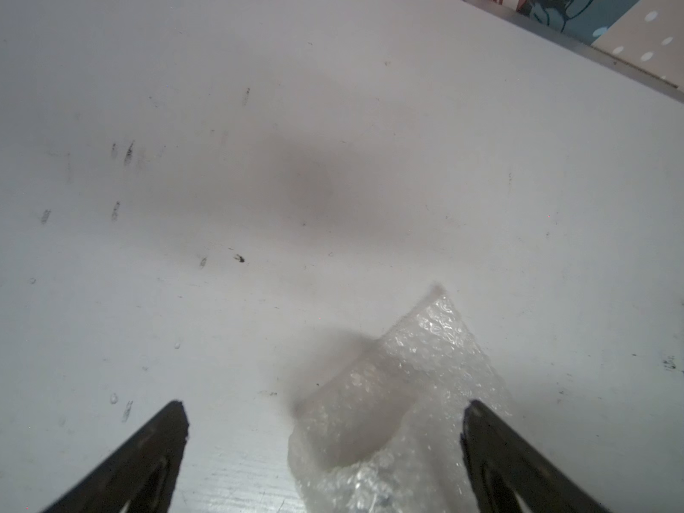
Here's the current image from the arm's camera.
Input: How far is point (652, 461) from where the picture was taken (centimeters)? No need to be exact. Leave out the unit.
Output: 25
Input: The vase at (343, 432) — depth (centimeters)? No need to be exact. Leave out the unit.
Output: 20
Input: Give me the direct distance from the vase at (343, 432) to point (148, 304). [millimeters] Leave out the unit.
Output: 151
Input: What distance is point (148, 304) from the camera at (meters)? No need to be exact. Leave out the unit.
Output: 0.18
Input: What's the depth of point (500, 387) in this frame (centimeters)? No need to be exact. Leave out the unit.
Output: 23
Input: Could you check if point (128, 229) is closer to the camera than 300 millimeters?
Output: Yes.
